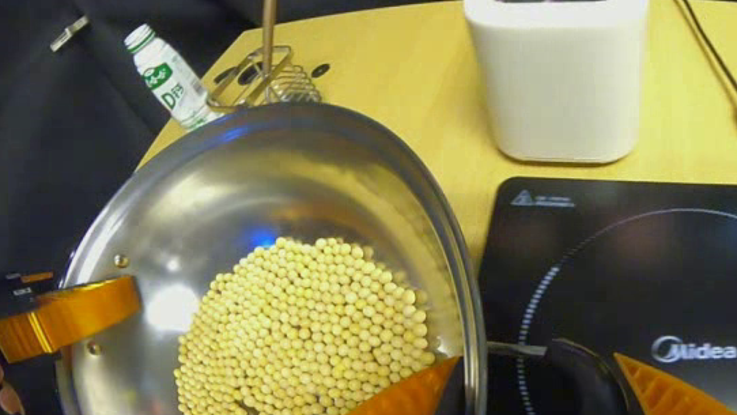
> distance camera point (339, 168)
approximately 21.7 centimeters
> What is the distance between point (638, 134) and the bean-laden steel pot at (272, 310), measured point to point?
approximately 32.2 centimeters
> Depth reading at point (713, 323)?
approximately 19.0 centimeters
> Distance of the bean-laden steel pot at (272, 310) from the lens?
approximately 24.3 centimeters
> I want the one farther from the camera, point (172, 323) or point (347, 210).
point (172, 323)
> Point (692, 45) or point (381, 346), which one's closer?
point (381, 346)
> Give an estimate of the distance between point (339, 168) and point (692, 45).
approximately 44.6 centimeters
